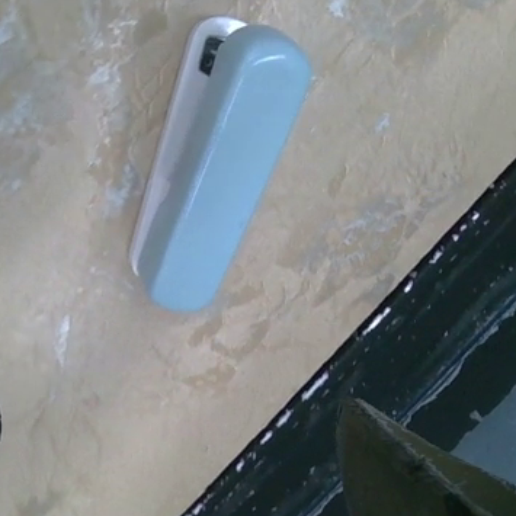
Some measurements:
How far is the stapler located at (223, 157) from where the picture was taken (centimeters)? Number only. 20.5
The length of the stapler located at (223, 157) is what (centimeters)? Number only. 10.3
